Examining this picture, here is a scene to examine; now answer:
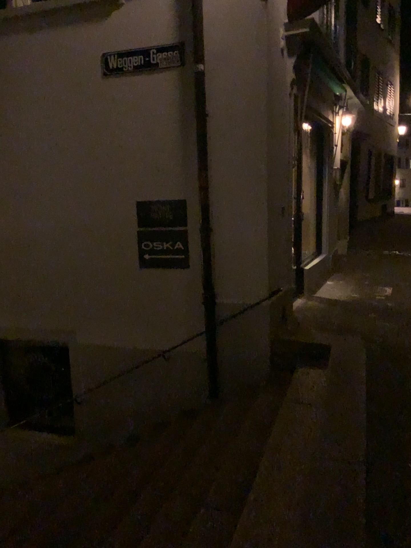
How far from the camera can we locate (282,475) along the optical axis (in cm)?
259

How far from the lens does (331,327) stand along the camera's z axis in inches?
187

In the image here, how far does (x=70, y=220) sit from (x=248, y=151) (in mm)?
2091

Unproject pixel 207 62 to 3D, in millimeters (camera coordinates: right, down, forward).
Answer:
(28, -1908, 4199)

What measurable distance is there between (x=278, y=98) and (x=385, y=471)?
3.53m

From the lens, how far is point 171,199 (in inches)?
179

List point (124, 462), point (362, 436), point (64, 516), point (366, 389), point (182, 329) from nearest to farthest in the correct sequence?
1. point (362, 436)
2. point (366, 389)
3. point (64, 516)
4. point (124, 462)
5. point (182, 329)

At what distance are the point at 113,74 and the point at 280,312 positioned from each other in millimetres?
2964

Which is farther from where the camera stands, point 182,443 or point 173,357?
point 173,357

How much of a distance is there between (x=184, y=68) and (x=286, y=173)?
148 cm

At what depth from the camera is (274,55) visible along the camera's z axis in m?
4.32

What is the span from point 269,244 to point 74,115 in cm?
242

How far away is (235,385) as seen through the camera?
4.64 m

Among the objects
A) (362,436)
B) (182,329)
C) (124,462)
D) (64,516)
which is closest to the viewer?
(362,436)

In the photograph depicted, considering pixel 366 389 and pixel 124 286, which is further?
pixel 124 286

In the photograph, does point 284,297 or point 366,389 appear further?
point 284,297

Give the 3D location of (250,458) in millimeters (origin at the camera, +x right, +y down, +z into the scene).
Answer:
(306, 1269, 3025)

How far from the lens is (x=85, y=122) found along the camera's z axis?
4.69 m

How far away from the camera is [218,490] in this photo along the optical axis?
9.16ft

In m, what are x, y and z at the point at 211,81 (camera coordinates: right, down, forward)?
(0.07, -1.74, 4.22)

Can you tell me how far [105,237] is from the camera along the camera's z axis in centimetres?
486

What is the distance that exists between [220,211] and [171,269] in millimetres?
801

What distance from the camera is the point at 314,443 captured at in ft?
8.60
